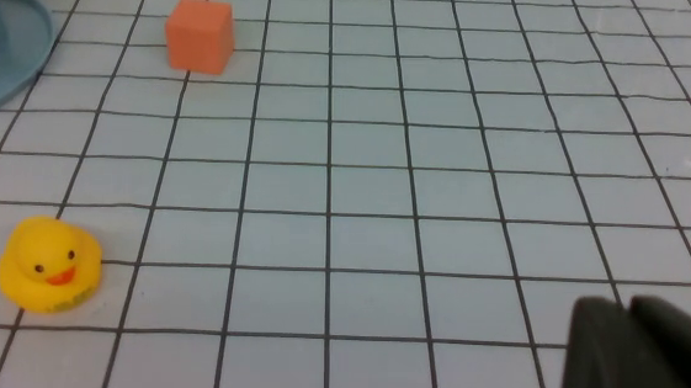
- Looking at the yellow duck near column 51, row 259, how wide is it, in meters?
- 0.044 m.
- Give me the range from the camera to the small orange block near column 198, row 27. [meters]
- 0.459 m.
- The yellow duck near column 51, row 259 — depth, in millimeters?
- 321 mm.
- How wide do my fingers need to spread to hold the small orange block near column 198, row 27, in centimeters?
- 4.4 cm.
